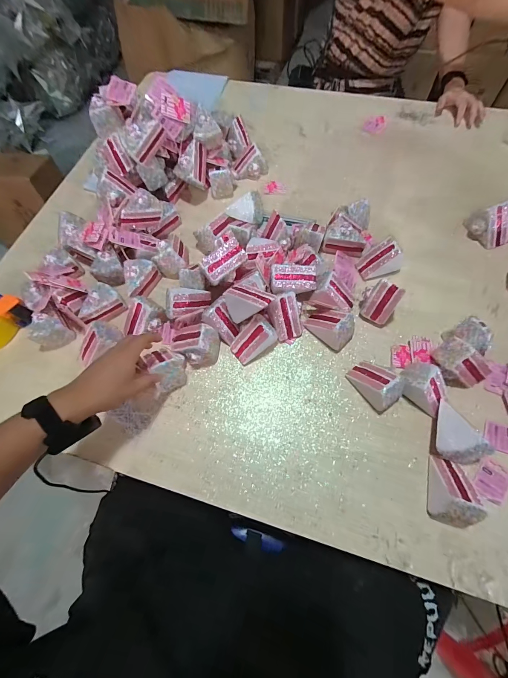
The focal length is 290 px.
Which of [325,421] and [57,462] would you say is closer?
[325,421]

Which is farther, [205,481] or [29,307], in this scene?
[29,307]

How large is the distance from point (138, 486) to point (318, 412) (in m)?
0.347

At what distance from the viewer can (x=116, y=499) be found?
53.4cm

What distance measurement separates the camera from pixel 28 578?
972 millimetres

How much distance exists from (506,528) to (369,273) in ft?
1.612

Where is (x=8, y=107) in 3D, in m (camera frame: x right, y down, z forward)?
(-1.519, -1.432, 1.779)

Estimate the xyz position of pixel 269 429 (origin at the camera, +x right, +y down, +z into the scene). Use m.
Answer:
(0.027, 0.162, 0.518)

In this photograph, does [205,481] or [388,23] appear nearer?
[205,481]

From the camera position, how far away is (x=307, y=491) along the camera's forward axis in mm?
470

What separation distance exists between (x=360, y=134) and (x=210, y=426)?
85.7 cm

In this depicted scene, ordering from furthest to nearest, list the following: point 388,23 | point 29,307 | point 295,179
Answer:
point 388,23, point 295,179, point 29,307

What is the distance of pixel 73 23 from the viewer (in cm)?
185.5

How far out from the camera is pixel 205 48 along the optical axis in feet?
5.558

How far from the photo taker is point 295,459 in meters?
0.494

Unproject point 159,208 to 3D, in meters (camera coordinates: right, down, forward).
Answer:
(-0.201, -0.277, 0.613)

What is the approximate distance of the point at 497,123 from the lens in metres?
0.796

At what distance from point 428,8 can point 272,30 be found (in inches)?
65.15

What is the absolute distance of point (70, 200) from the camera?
77.2 centimetres

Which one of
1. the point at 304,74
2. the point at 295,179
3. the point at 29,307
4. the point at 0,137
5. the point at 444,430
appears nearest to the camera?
the point at 444,430

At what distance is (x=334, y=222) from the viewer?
2.063 feet

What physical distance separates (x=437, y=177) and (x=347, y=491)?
76.9 cm

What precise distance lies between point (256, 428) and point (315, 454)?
0.110 meters
